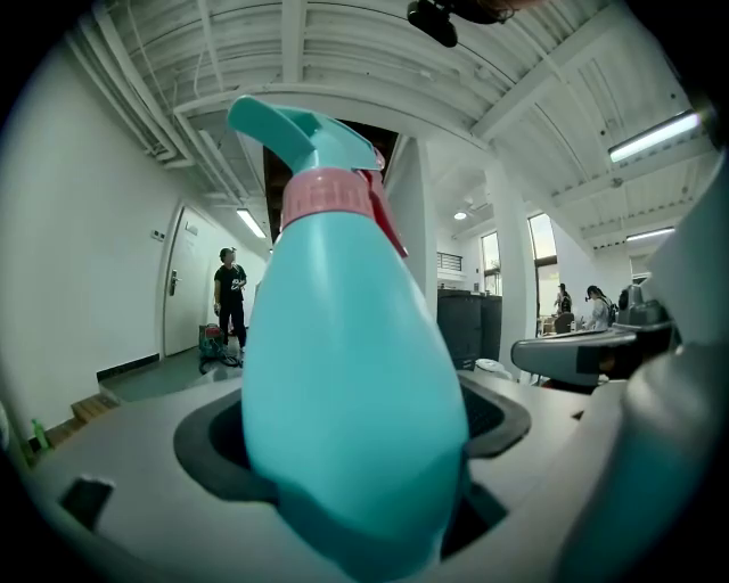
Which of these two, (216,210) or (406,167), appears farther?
(216,210)

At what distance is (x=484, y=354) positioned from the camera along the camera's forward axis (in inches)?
55.86

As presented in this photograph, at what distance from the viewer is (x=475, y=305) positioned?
137.0cm

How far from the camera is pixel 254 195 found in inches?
92.44

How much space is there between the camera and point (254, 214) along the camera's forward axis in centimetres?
296.4

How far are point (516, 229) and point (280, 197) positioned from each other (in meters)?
2.422

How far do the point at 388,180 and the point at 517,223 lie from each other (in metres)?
1.479

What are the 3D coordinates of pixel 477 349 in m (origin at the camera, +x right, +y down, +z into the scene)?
(1.000, 0.517, 1.328)

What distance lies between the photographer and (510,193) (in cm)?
115.4

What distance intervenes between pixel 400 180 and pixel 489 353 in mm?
1967

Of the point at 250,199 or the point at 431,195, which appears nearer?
the point at 431,195

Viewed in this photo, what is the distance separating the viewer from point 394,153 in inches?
63.77

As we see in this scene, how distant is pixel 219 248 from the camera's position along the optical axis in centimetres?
249.4

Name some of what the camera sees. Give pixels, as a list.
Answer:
- spray bottle (349,387)

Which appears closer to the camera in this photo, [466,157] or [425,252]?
[425,252]

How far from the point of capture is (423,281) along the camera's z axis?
112.4cm

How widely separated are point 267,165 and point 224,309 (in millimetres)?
2069

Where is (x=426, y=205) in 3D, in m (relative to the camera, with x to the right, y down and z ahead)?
(0.448, -0.628, 1.143)
